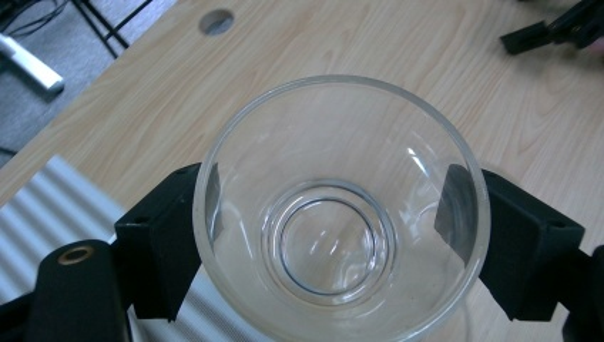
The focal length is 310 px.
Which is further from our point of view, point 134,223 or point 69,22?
point 69,22

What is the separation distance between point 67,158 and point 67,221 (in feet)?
0.263

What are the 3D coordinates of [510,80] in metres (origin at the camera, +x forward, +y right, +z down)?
(0.313, 0.213, -0.093)

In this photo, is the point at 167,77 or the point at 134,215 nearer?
the point at 134,215

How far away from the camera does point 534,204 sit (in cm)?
7.4

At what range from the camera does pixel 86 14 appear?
4.567 feet

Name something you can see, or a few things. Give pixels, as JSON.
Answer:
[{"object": "clear glass bowl", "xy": [342, 207]}]

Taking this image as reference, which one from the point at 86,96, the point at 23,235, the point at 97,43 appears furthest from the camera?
the point at 97,43

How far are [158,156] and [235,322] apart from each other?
19.5 cm

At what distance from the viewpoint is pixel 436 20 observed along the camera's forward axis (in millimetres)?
360

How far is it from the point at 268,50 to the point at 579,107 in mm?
329

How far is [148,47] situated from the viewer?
415 mm

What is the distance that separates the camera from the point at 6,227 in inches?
13.28

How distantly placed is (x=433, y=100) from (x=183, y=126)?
0.901ft

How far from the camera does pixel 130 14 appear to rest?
4.868ft

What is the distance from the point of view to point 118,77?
40.2 cm

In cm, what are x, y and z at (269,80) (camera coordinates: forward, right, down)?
(36.0, -3.8, -10.6)

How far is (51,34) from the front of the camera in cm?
153.6
